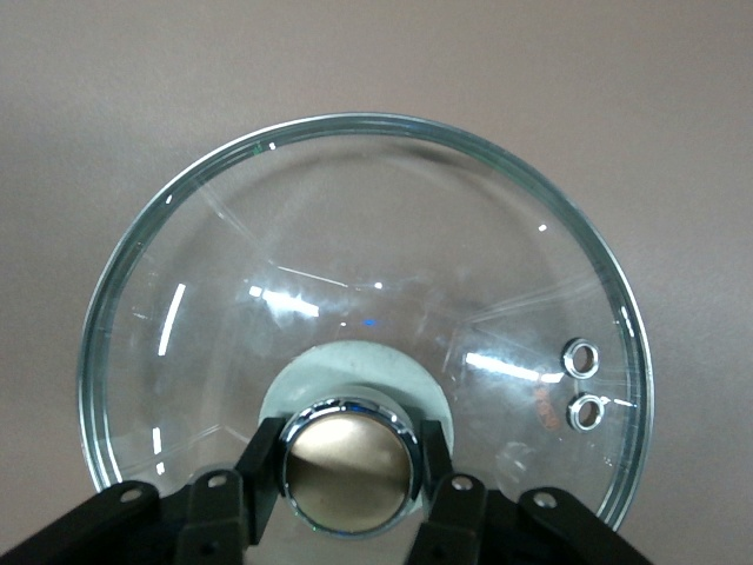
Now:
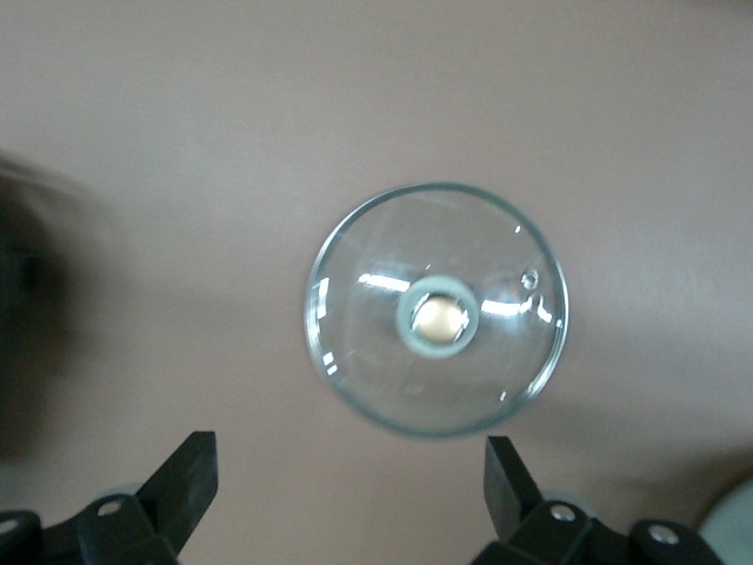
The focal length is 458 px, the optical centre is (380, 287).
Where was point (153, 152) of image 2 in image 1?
out of view
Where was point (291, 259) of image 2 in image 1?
[95, 279]
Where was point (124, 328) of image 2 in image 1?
out of view
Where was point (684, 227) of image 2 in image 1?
out of view
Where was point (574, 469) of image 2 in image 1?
out of view
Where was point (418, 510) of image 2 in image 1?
out of view
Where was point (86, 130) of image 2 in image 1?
out of view
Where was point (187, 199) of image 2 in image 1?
out of view
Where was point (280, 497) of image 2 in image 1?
out of view
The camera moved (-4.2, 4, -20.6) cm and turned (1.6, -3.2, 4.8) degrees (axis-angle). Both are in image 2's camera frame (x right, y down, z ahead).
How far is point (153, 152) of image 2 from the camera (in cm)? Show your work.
In image 1: out of view, so can't triangulate
Depth ≈ 43.7 cm
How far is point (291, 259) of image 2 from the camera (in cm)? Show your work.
In image 1: (95, 279)
Lens distortion: small
Corrected for the turn = (95, 279) rotated by (-1.6, 3.2, -4.8) degrees = (130, 314)
Parallax in x = 130 - 291 = -161 px
Pixels from centre = 130 - 380 = -250 px
Depth = (focal length * move right - pixels from centre * move ahead) / parallax = (458 * (-4.2) - (-250) * (-20.6)) / (-161) = (-1923.6 - 5150) / (-161) = -7073.6 / (-161) = 43.9 cm
